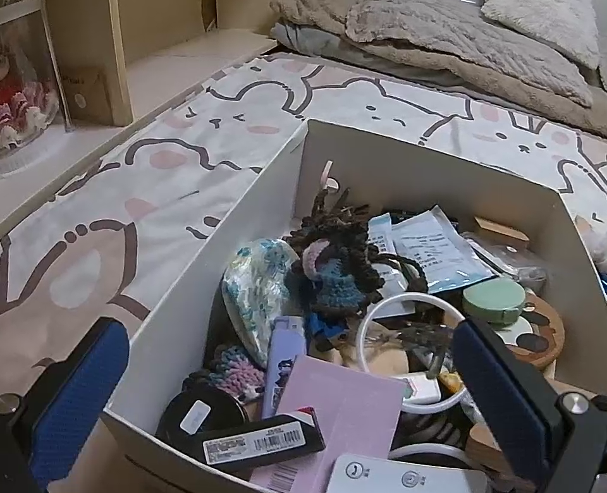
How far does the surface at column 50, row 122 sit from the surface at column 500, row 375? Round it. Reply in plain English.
My estimate is 57cm.
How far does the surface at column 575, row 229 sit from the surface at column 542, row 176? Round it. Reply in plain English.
My estimate is 36cm.
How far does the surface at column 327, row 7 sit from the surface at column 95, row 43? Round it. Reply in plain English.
My estimate is 66cm.
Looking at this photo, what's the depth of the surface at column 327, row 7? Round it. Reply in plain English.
About 85cm from the camera.
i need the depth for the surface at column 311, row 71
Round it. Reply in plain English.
Its depth is about 77cm.
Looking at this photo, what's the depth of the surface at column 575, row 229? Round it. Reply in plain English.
I'd say 27cm.
